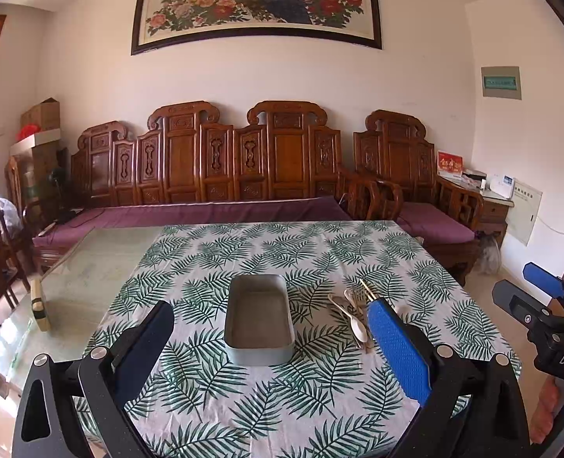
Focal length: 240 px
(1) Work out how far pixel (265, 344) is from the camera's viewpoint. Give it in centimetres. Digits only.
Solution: 42.1
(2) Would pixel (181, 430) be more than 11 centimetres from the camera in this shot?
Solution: yes
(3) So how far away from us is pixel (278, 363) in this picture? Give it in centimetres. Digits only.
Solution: 37.6
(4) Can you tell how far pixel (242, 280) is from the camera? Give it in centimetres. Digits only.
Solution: 53.7
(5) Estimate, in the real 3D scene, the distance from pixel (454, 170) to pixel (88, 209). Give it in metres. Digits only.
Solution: 2.906
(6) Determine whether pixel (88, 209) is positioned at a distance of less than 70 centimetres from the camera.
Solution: no
